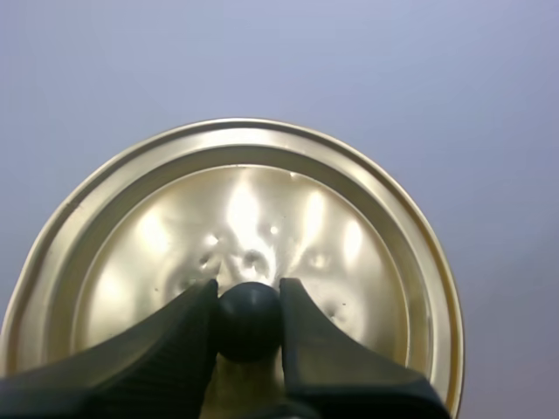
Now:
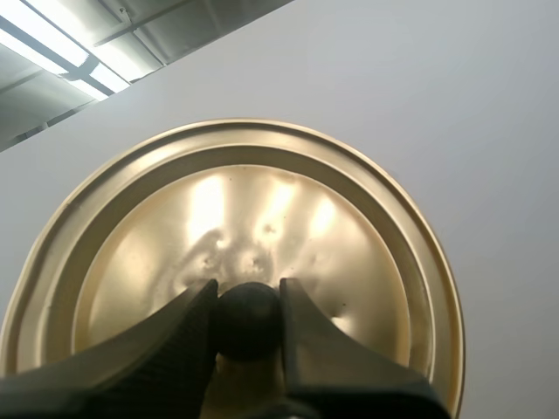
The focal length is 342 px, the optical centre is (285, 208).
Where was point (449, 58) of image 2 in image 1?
out of view
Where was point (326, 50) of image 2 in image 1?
out of view
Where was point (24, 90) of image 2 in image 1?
out of view
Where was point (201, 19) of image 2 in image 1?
out of view
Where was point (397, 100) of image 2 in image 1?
out of view
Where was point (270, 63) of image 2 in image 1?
out of view
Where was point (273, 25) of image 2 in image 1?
out of view
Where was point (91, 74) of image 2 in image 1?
out of view
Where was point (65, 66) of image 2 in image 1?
out of view
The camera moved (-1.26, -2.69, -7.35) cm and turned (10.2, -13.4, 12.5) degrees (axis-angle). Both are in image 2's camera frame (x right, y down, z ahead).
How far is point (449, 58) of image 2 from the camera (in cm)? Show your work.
Match in image 1: out of view, so can't triangulate
Estimated depth ≈ 28.5 cm
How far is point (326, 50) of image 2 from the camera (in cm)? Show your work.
Match in image 1: out of view, so can't triangulate
Estimated depth ≈ 29.2 cm
